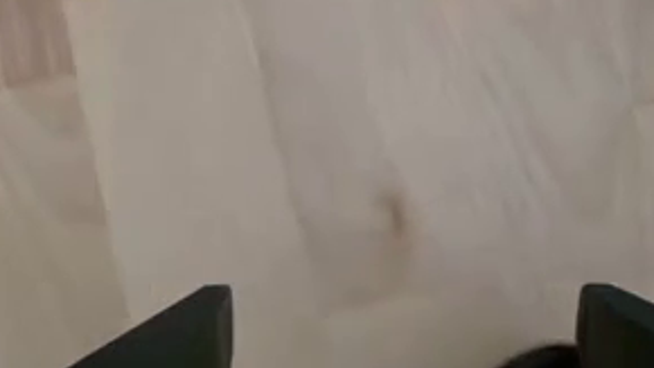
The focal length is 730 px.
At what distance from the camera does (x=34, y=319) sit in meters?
0.182

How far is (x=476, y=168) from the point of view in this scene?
187 mm

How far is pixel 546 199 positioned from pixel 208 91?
0.091 meters

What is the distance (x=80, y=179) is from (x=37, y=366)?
1.87 inches

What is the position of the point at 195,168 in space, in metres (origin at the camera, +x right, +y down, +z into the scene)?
(-0.034, -0.004, 0.186)

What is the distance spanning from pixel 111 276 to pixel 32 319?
0.022m

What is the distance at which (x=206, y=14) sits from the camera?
19.1 centimetres

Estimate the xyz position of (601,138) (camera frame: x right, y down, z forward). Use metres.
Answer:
(0.071, -0.012, 0.188)

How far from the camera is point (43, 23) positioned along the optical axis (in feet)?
0.625

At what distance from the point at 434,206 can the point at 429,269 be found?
16 mm

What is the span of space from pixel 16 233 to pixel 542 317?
0.440 ft

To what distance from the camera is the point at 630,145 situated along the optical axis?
0.188 m

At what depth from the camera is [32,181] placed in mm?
186

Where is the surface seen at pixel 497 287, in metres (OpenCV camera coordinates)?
(0.043, 0.026, 0.184)

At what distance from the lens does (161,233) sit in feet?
0.605

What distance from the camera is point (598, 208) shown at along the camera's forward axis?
186 mm

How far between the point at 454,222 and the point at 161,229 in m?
0.074

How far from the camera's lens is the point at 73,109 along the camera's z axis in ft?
0.617
